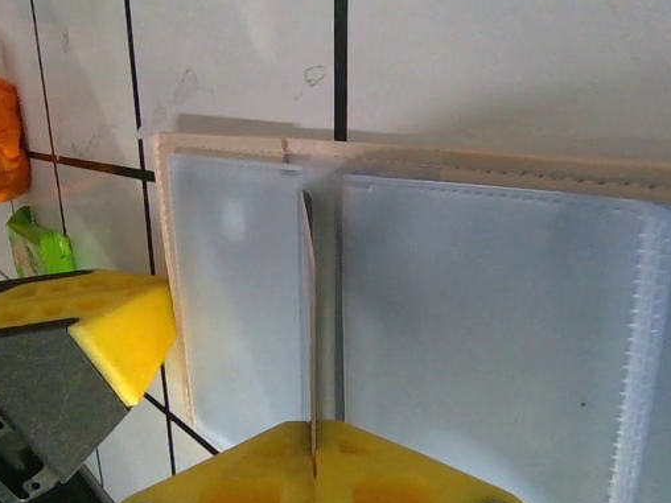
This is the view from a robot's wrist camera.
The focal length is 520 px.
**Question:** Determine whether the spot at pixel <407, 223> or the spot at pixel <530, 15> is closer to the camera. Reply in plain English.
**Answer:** The spot at pixel <530, 15>, it seems.

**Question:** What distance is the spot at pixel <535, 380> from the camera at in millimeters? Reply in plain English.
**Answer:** Maybe 90 millimeters.

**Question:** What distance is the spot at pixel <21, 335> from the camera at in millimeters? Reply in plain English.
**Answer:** Roughly 144 millimeters from the viewpoint.

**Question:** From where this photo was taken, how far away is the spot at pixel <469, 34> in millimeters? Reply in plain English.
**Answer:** Close to 91 millimeters.

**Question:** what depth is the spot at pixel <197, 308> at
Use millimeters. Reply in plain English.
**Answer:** The depth is 170 millimeters.

